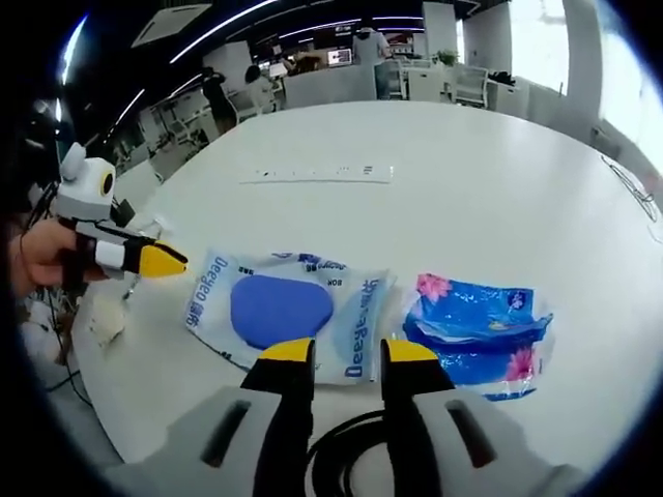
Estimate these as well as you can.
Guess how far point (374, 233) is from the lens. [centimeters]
24.8
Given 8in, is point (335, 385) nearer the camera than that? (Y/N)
Y.
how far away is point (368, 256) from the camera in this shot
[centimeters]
22.7
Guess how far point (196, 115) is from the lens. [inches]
120.9
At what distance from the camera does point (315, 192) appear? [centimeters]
32.2
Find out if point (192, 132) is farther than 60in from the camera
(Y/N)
Y.
